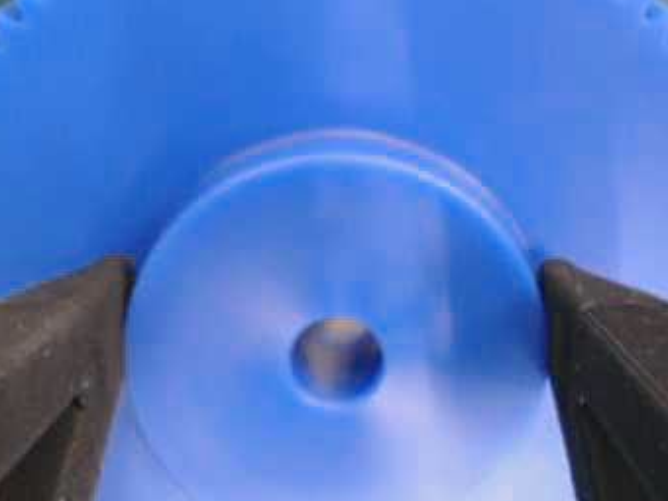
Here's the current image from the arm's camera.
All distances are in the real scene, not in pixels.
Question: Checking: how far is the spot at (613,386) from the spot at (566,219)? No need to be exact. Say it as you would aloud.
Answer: two inches

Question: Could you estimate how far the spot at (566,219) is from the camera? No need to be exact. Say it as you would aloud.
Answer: seven inches

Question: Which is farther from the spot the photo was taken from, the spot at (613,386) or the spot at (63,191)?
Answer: the spot at (63,191)

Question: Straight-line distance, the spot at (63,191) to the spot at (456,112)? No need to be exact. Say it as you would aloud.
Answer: two inches

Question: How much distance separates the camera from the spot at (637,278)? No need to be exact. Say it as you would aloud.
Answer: seven inches

